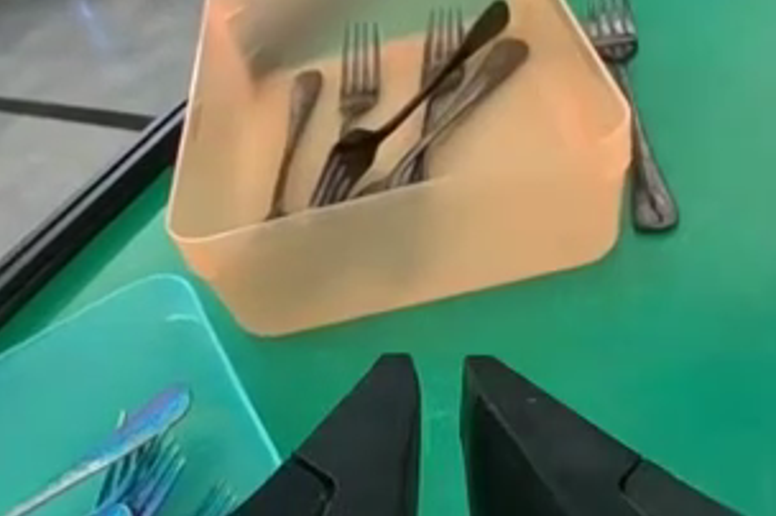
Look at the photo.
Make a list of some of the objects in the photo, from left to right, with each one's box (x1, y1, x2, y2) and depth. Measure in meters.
silver fork: [340, 23, 383, 133]; 0.499 m
silver fork: [391, 8, 465, 186]; 0.492 m

